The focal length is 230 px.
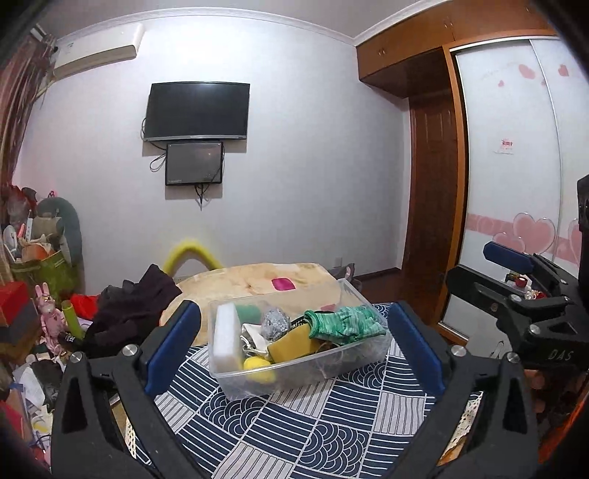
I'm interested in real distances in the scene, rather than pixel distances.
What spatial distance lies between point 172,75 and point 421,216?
2553 millimetres

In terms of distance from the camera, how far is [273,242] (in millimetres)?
1767

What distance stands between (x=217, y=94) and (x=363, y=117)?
1.325 metres

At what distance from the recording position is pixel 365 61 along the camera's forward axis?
1.595m

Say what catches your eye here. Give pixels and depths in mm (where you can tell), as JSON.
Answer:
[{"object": "clear plastic box", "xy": [294, 372]}, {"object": "white foam block", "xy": [226, 338], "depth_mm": 266}, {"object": "yellow sponge", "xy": [294, 346], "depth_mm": 268}, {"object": "green knit cloth", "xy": [342, 324], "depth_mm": 291}, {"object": "small yellow ball", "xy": [257, 363]}]

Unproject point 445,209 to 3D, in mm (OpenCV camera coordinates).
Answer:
(1410, -265, 1768)

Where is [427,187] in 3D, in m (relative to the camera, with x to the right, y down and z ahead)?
(1.325, -0.505, 1.951)

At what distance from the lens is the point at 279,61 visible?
142.6 cm

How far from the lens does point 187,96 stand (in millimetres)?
1191

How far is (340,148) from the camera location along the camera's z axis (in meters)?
1.823

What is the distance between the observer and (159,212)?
1.361m

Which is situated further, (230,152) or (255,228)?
(255,228)

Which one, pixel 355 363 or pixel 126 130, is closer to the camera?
pixel 355 363

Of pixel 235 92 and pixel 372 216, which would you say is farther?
pixel 372 216

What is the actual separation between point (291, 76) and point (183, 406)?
201.2cm

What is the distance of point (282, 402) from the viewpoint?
9.84 inches

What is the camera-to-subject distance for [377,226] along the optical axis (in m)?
2.186

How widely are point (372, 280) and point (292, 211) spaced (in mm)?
1181
